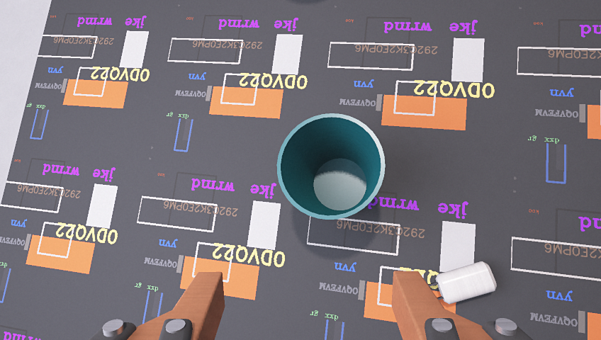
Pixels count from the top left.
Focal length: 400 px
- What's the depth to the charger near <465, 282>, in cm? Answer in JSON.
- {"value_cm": 34.1}
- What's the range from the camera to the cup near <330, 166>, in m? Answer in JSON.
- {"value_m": 0.397}
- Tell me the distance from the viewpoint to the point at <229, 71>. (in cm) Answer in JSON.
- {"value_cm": 44.1}
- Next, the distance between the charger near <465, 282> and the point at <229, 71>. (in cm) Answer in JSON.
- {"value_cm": 31.3}
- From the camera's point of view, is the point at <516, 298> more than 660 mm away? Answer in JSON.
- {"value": false}
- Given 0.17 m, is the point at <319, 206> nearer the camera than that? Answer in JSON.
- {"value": false}
